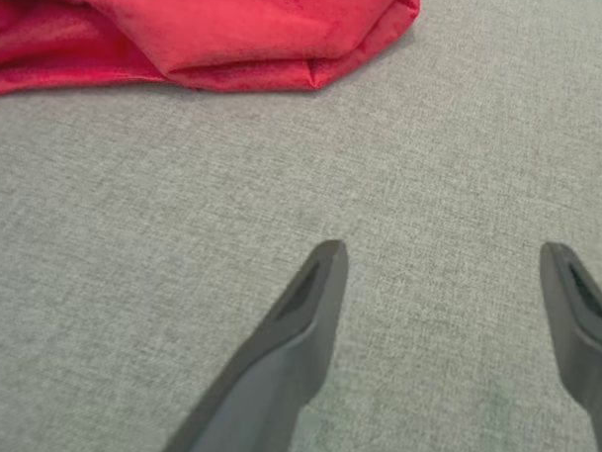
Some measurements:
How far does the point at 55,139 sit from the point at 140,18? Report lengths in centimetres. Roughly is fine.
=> About 5 cm apart.
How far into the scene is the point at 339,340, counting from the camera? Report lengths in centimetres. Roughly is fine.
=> Close to 14 cm.
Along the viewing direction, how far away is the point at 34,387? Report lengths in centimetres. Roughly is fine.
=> 14 cm.
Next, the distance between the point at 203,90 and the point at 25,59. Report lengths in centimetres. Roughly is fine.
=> That's roughly 6 cm.
